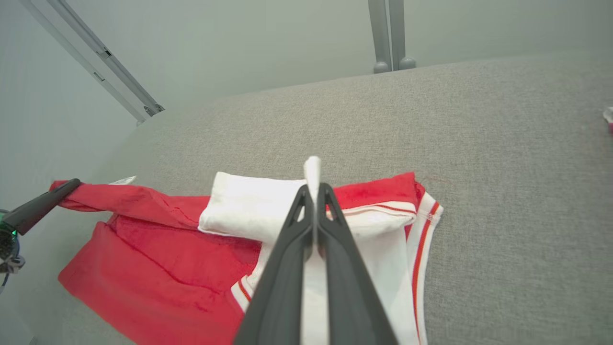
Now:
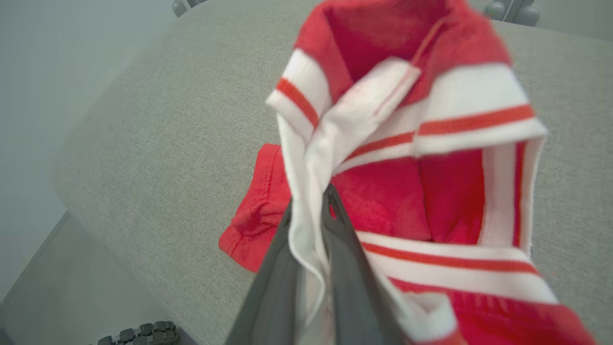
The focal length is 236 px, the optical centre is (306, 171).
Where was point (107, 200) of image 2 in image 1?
[51, 296]
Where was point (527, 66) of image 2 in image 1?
[367, 100]
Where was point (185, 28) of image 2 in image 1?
[133, 139]
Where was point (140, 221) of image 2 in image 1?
[74, 308]
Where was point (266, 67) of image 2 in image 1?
[185, 151]
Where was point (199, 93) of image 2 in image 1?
[133, 184]
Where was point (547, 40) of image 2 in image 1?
[385, 78]
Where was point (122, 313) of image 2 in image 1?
out of view
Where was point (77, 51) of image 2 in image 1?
[51, 177]
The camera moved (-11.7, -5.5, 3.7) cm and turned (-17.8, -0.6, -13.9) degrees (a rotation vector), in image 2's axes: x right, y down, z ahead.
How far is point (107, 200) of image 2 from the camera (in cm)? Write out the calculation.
In image 1: (51, 296)
Lens distortion: too large to triangulate
Depth ~ 30.8 cm
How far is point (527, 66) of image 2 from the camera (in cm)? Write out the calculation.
In image 1: (367, 100)
Lens distortion: too large to triangulate
Depth ~ 24.1 cm
